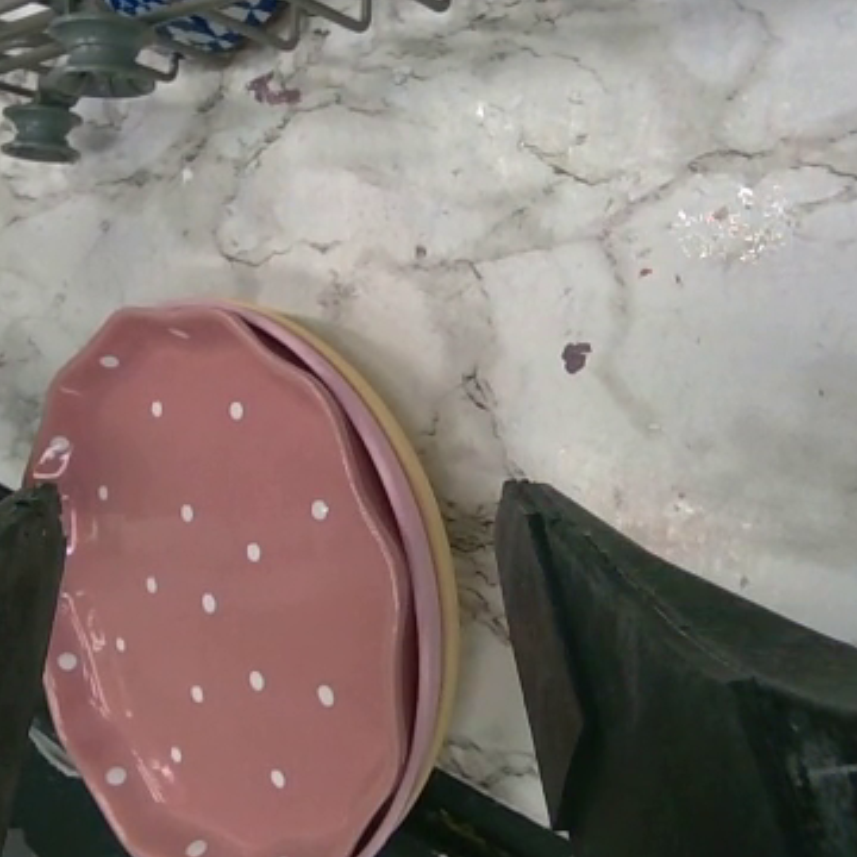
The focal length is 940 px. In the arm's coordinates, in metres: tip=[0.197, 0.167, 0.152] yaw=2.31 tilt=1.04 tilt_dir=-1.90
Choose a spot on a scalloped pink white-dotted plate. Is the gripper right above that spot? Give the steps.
Scalloped pink white-dotted plate: at (232, 665)
Where the gripper would land: (626, 442)
Offset right in the image ≈ -0.122 m
Offset up in the image ≈ -0.077 m
Image right, in the arm's axes = (cos(yaw), sin(yaw)) = (cos(2.31), sin(2.31)) = (-0.674, 0.739)
Image up, in the arm's axes = (-sin(yaw), cos(yaw)) = (-0.739, -0.674)
Move = offset right × image right + offset up × image up = -0.122 × (-0.674, 0.739) + (-0.077) × (-0.739, -0.674) = (0.139, -0.038) m
Goal = tip + move = (0.197, 0.167) + (0.139, -0.038) = (0.336, 0.129) m
Distance to move = √(0.139² + (-0.038)²) = 0.144 m
Lined up (within 0.02 m)? 0.144 ≥ 0.02, so no
